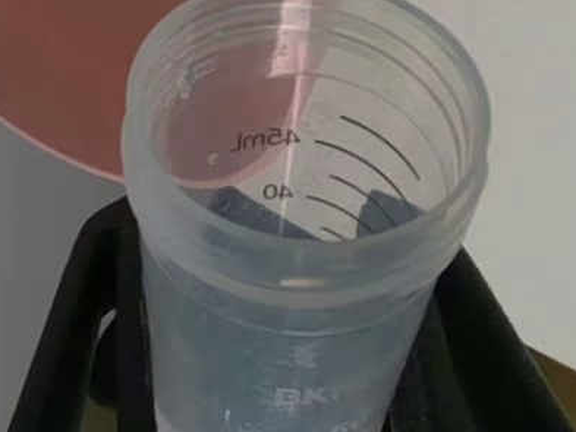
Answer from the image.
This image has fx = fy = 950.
For this image, determine the depth of the spot at (x=50, y=5). about 27.4 centimeters
For this image, determine the depth of the spot at (x=500, y=51). about 26.8 centimeters
For this image, determine the depth of the spot at (x=53, y=19). about 27.4 centimeters
For this image, determine the depth of the spot at (x=497, y=51). about 26.9 centimeters
For this image, determine the depth of the spot at (x=537, y=100). about 27.4 centimeters
For this image, determine the depth of the spot at (x=40, y=249). about 59.5 centimeters
